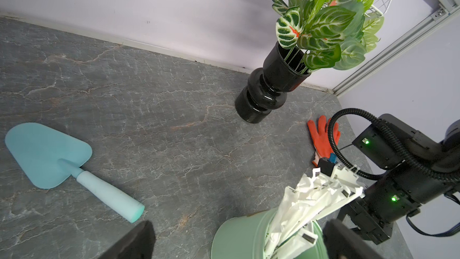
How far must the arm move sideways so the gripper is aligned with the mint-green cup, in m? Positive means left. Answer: -0.003
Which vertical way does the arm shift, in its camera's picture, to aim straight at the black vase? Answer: up
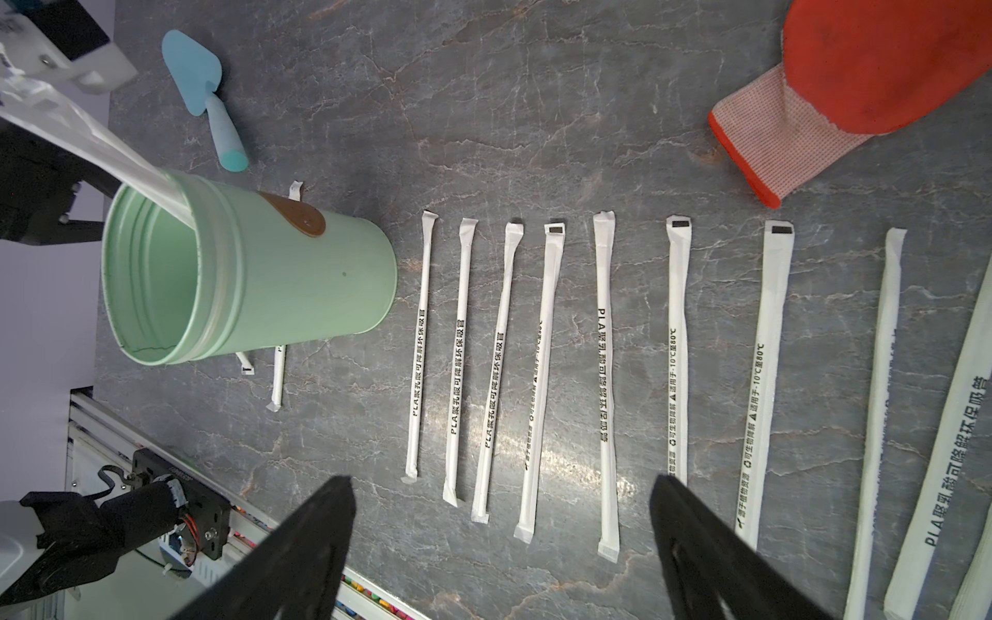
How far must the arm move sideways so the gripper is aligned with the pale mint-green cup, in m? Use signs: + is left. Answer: 0.149
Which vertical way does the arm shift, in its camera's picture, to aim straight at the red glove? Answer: up
